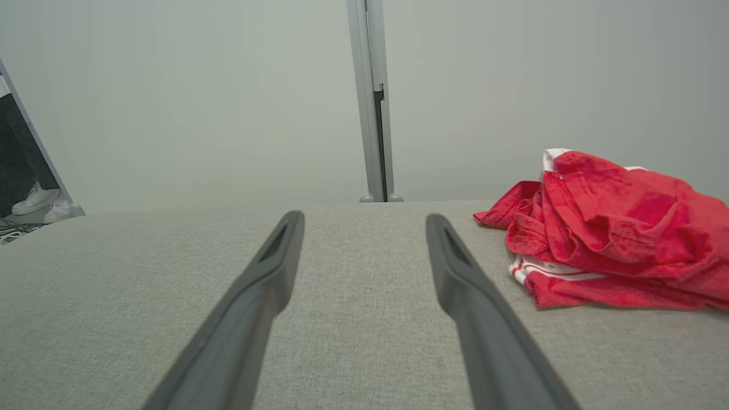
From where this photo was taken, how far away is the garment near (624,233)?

22.2 centimetres

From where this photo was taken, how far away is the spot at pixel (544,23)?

54.7 centimetres

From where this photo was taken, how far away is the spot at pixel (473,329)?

6.9 centimetres

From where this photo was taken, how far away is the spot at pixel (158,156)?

83.5 centimetres

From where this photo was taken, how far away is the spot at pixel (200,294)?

30.4 centimetres

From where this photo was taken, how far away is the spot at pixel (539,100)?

60.9 centimetres

